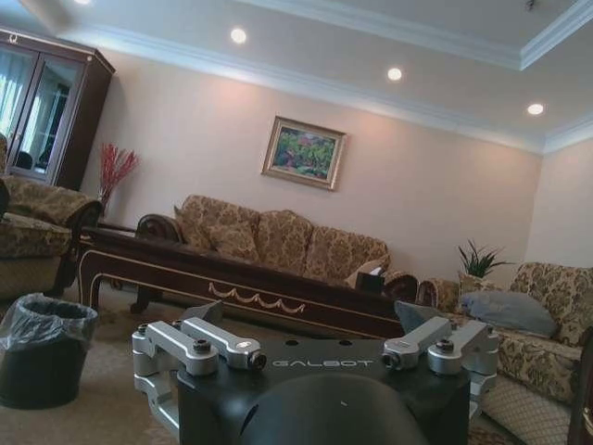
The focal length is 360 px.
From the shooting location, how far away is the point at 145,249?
1.69m

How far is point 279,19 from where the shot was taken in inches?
123.42

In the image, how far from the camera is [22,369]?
104.4cm

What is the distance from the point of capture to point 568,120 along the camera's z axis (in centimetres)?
366.2

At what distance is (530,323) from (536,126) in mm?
2731

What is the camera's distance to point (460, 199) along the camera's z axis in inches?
157.29

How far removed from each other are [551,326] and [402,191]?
210.0 cm

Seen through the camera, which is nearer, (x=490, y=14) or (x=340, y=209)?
(x=490, y=14)

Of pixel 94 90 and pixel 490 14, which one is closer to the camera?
pixel 490 14

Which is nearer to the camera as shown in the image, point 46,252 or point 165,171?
point 46,252

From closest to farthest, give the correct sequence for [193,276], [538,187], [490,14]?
[193,276], [490,14], [538,187]

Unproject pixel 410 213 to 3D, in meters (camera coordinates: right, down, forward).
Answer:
(1.294, -0.128, 3.956)

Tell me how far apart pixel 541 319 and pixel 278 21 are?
9.894ft

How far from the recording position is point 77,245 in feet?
7.83

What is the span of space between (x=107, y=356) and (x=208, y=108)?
3.01 metres

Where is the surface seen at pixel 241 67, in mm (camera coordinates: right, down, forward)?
(-559, -1740, 3972)

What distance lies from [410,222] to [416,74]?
149.7 centimetres

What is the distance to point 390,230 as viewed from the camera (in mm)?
3930

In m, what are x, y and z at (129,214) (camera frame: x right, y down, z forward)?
(-1.717, -0.114, 3.810)

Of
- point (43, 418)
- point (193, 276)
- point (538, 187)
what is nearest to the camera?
point (43, 418)

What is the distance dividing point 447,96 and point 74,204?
353.2 centimetres

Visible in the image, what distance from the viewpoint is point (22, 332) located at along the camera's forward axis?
1.04 metres

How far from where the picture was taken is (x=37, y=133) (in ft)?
11.37
